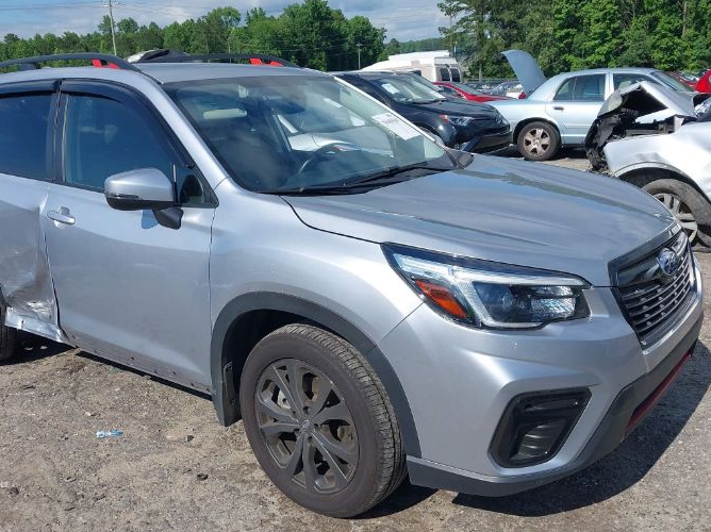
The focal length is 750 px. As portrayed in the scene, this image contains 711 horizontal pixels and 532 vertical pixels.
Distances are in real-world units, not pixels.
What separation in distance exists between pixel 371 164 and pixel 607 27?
6048 cm

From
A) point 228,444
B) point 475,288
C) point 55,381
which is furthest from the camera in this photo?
point 55,381

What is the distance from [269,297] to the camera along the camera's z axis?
2.92 metres

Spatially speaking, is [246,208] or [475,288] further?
[246,208]

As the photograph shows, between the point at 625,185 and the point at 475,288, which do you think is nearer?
the point at 475,288

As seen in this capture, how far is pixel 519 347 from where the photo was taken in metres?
2.50

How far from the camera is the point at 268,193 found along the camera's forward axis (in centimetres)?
313

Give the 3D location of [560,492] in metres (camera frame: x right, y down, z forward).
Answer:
(0.87, 0.97, 3.22)

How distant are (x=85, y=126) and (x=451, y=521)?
2670 mm

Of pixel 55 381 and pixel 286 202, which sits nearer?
pixel 286 202

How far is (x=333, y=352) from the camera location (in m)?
2.74

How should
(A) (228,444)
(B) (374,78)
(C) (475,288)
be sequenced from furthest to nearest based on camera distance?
(B) (374,78), (A) (228,444), (C) (475,288)

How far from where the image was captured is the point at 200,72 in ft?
12.8

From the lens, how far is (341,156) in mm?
3600

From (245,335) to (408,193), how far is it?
37.0 inches

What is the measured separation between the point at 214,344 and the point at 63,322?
1280mm

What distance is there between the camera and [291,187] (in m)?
3.21

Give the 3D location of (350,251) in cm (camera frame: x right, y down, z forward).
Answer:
(-2, -5, 272)

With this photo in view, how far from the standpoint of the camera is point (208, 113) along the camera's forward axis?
3.48 metres

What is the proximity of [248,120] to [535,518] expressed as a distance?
2.19 metres

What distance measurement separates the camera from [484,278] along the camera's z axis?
2557 mm

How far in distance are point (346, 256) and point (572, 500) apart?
1.45 meters

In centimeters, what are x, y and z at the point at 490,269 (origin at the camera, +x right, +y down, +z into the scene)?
(46, 1, 257)
